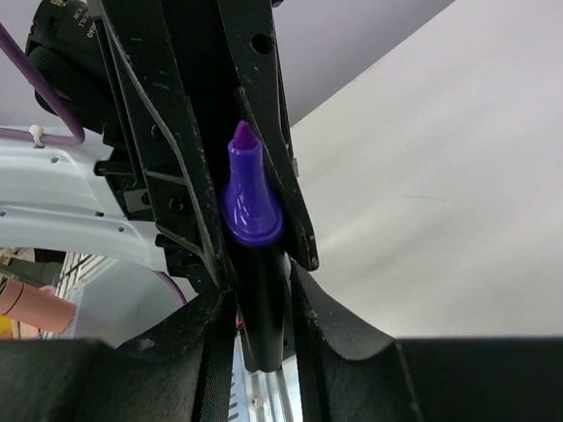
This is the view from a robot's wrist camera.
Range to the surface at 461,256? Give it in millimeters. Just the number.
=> 338
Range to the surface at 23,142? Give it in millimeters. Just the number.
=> 283
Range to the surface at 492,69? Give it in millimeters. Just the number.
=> 431
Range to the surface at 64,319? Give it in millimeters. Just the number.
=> 714
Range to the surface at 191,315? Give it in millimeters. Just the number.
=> 93
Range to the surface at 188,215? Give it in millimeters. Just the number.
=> 149
